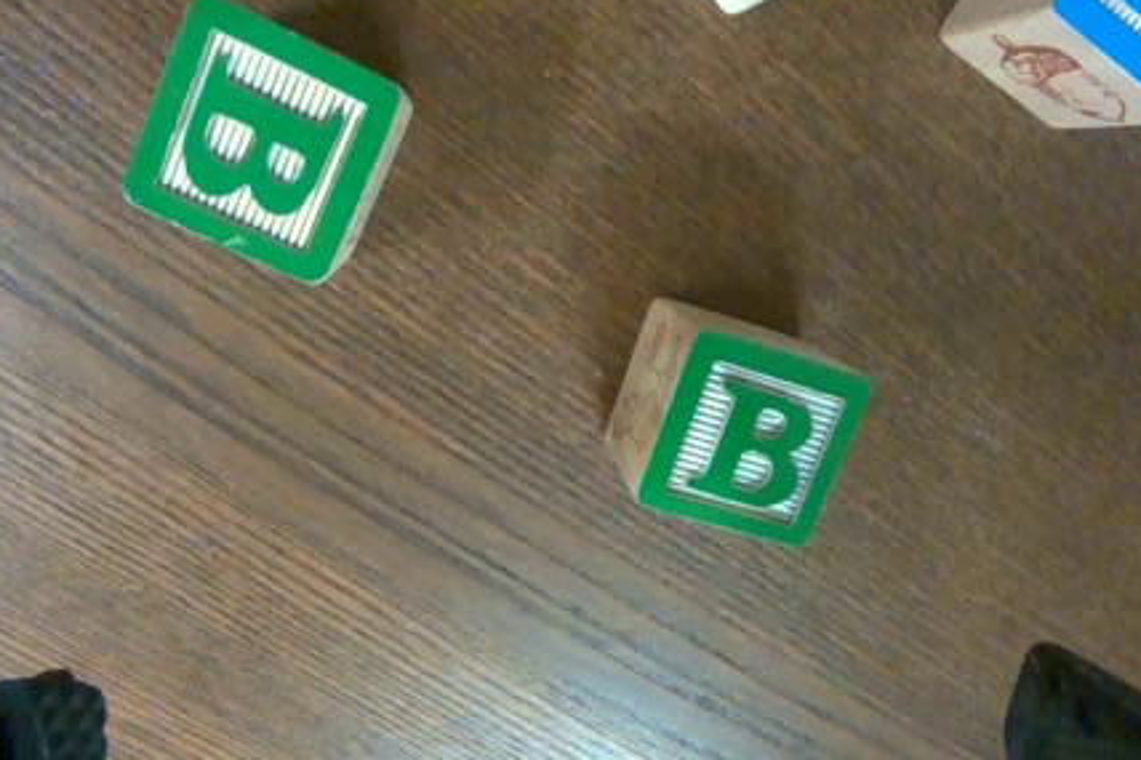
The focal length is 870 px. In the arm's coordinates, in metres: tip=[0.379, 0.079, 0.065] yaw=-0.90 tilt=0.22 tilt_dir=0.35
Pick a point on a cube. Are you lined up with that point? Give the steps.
Cube: at (1110, 20)
Going straight down, the gripper lands at: (498, 491)
Error right in the picture ~ 0.085 m
Error up in the picture ~ 0.080 m
Picture right, in the arm's axes = (cos(yaw), sin(yaw)) = (cos(-0.90), sin(-0.90)) = (0.622, -0.783)
Picture up, in the arm's axes = (-sin(yaw), cos(yaw)) = (0.783, 0.622)
Move = error right * picture right + error up * picture up = 0.085 * (0.622, -0.783) + 0.080 * (0.783, 0.622) = (0.116, -0.017) m
Target = tip + move = (0.379, 0.079) + (0.116, -0.017) = (0.495, 0.062) m
Distance to move = sqrt(0.116**2 + (-0.017)**2) = 0.117 m
Lined up (within 0.02 m)? 0.117 >= 0.02, so no
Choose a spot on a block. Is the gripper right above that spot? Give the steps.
Block: at (275, 126)
Going straight down, the gripper lands at: (498, 491)
Error right in the picture ~ -0.031 m
Error up in the picture ~ 0.064 m
Picture right, in the arm's axes = (cos(yaw), sin(yaw)) = (cos(-0.90), sin(-0.90)) = (0.622, -0.783)
Picture up, in the arm's axes = (-sin(yaw), cos(yaw)) = (0.783, 0.622)
Move = error right * picture right + error up * picture up = -0.031 * (0.622, -0.783) + 0.064 * (0.783, 0.622) = (0.031, 0.064) m
Target = tip + move = (0.379, 0.079) + (0.031, 0.064) = (0.410, 0.143) m
Distance to move = sqrt(0.031**2 + 0.064**2) = 0.071 m
Lined up (within 0.02 m)? 0.071 >= 0.02, so no
